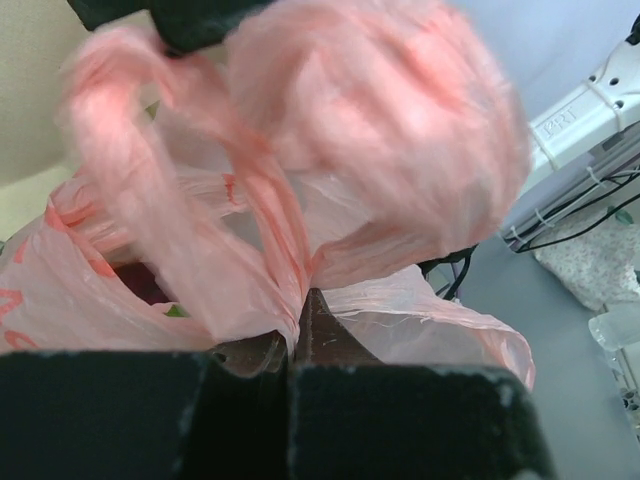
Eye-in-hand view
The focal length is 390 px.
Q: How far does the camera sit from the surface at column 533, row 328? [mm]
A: 634mm
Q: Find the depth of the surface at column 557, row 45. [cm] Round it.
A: 57cm
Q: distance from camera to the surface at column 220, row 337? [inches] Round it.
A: 4in
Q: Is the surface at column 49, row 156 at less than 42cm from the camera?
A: Yes
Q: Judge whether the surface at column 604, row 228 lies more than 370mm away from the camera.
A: Yes
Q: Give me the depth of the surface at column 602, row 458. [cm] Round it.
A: 54cm
